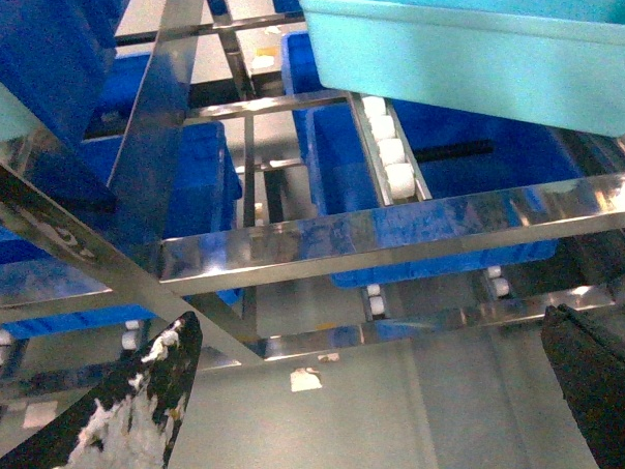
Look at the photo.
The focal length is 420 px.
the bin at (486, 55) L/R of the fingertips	right
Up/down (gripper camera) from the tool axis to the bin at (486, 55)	up
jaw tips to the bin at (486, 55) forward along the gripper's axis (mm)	317
